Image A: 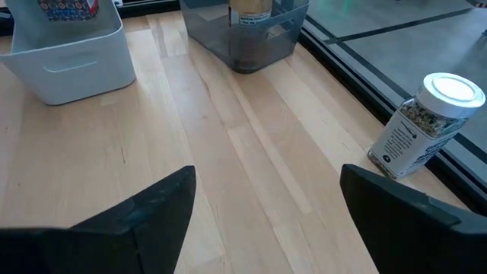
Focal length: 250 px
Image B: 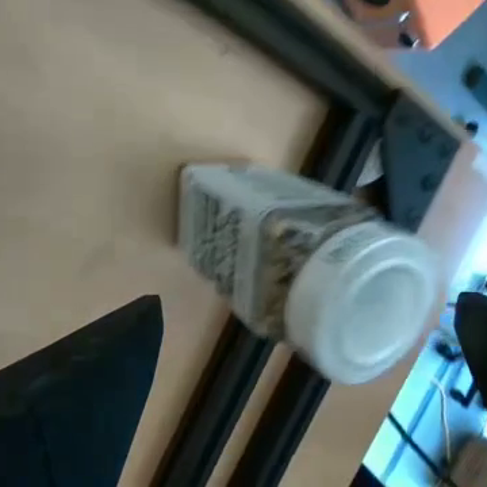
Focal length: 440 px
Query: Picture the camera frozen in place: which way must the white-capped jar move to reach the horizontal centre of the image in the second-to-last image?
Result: Left
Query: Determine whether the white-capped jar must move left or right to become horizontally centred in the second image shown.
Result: Left
